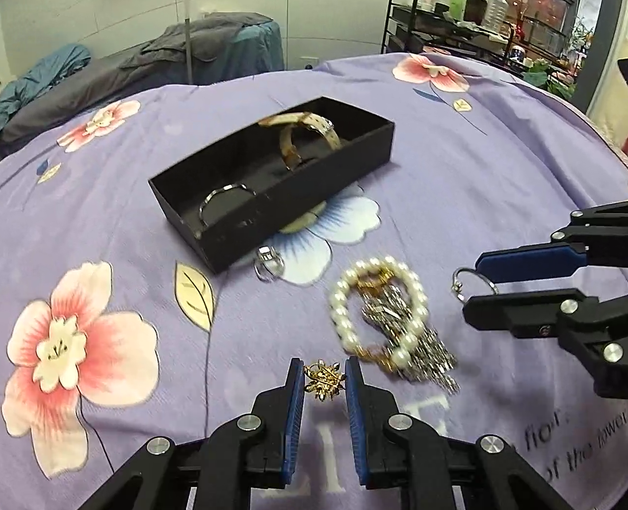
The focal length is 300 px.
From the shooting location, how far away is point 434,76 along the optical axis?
1.390 ft

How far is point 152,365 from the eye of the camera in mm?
148

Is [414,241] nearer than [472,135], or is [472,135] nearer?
[414,241]

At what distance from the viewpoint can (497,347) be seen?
147 mm

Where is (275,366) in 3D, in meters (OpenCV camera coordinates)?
(-0.021, 0.059, 0.151)

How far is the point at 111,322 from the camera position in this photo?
0.545 ft

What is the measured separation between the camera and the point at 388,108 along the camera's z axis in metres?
0.35

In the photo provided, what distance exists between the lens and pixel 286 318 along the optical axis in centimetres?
17.2

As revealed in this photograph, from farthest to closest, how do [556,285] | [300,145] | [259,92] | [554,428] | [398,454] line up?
[259,92] > [300,145] > [556,285] > [554,428] > [398,454]

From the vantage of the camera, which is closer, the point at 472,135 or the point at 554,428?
the point at 554,428

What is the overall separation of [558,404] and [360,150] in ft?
0.76

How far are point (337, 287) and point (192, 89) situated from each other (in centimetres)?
48.5

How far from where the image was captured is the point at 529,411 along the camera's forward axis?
0.12 metres

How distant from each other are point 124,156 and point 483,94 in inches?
19.90

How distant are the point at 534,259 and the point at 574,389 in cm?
9.6

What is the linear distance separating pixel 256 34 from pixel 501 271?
1.06 meters

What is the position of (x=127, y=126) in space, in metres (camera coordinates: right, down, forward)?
(-0.292, -0.210, 0.376)

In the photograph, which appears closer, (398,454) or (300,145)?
(398,454)

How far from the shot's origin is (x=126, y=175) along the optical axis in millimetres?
282

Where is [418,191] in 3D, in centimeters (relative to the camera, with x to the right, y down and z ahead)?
(8.8, -5.6, 24.3)

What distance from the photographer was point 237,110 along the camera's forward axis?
373mm

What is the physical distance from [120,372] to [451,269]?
0.722 feet

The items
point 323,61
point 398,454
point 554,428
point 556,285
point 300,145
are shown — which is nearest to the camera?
point 398,454
